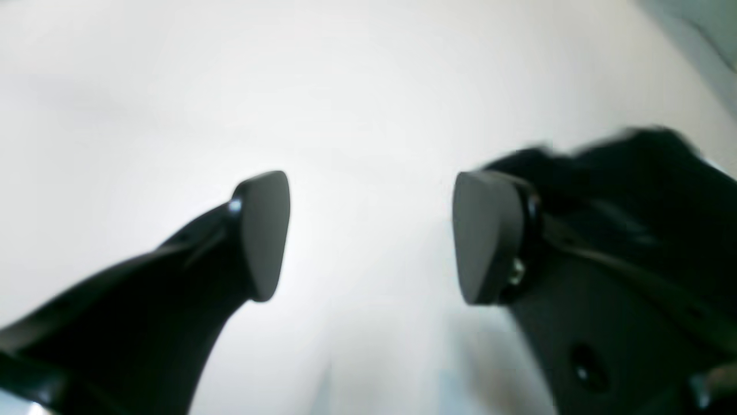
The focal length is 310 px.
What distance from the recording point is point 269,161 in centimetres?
24.2

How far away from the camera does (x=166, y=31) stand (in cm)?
28.6

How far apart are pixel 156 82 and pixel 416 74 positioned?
0.746 ft

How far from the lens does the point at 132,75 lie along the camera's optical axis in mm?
262

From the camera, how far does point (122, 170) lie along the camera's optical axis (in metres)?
0.23

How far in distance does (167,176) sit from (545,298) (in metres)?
0.25

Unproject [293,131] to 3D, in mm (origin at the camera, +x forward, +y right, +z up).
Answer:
(255, -66, 65)

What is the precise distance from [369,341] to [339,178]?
0.388 feet

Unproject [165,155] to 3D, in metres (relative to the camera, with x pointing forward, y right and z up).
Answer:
(0.235, -0.158, 0.041)

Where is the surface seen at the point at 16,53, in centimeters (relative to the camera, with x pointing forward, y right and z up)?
(26.0, -30.7, 13.5)

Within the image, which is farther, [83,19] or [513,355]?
[83,19]

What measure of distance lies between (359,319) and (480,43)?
300mm

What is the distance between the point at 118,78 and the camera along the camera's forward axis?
0.851ft

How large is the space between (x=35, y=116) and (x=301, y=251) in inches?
9.34

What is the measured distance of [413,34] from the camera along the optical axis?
0.32m

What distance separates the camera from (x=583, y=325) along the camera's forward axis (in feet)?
0.21

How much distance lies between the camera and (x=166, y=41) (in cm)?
28.1

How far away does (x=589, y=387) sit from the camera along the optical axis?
0.06 metres

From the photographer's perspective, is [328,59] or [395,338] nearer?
[395,338]

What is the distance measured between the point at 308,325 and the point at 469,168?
0.17 metres

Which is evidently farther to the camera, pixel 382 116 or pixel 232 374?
pixel 382 116
